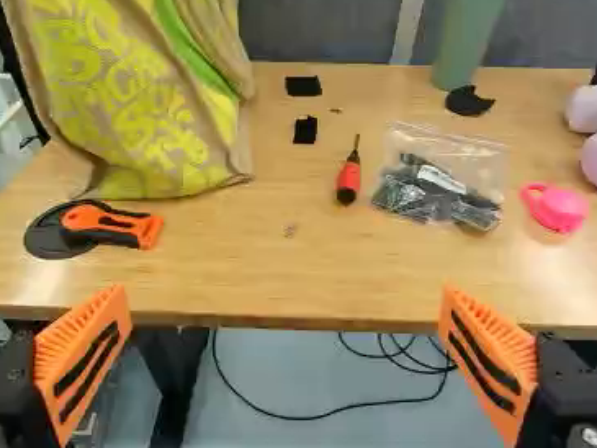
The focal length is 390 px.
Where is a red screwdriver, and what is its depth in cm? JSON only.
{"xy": [350, 170], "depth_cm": 46.1}
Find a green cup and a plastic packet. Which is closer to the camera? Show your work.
Green cup: at (473, 2), depth ≈ 59.4 cm
Plastic packet: at (440, 175), depth ≈ 45.5 cm
Compare the depths: 45.5 < 59.4
Answer: plastic packet
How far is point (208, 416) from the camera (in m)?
0.900
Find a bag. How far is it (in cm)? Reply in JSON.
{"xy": [134, 64], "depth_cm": 35.7}
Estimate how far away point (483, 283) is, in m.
0.364
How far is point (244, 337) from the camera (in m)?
1.051
